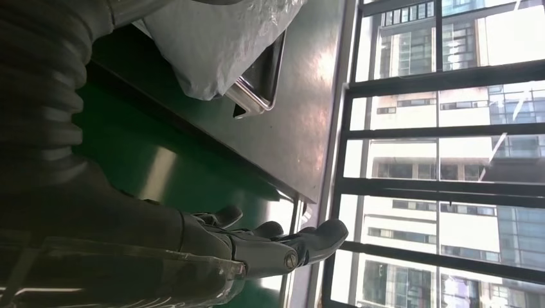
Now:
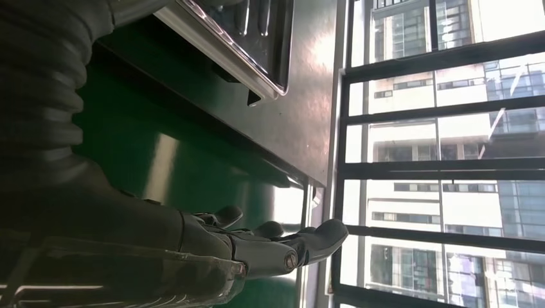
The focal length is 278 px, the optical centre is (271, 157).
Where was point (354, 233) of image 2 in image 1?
[348, 249]
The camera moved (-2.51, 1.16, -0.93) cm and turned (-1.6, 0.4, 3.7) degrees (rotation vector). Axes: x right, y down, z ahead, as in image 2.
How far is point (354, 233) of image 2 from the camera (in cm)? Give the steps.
Same point in image 1: (348, 249)
Lens distortion: small
Corrected for the turn = (348, 249) rotated by (1.6, -0.4, -3.7) degrees = (351, 235)
Disparity in x = 351 - 354 = -3 px, too small to triangulate
Depth ≈ 234.0 cm
